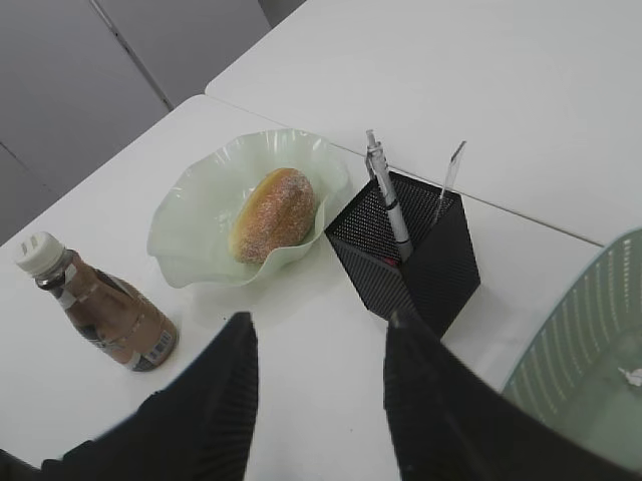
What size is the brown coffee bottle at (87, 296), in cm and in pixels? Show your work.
Real size ~ 16.4 cm
Edge pixels: (21, 244), (166, 357)
Size in pixels = sqrt((166 - 21)**2 + (357 - 244)**2) = 184 px
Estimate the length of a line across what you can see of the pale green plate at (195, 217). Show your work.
Real size ~ 20.7 cm
Edge pixels: (159, 263), (334, 158)
Size in pixels = sqrt((334 - 159)**2 + (263 - 158)**2) = 204 px
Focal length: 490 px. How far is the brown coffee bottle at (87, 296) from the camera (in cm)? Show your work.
Distance = focal length * real size / size in pixels = 490 * 16.4 / 184 = 43.7 cm
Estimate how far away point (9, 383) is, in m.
0.53
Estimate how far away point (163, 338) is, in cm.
46.2
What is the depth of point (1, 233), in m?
1.25
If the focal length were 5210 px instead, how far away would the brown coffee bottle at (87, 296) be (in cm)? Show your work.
Distance = focal length * real size / size in pixels = 5210 * 16.4 / 184 = 464.4 cm
